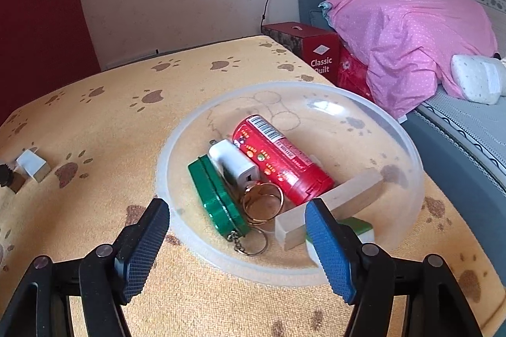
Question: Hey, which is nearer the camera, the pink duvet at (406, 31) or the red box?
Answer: The pink duvet.

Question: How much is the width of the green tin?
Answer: Approximately 1.9 cm.

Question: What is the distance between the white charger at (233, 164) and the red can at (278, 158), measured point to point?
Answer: Approximately 3.5 cm.

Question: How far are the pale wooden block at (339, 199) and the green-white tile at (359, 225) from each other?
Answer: Approximately 2.3 cm.

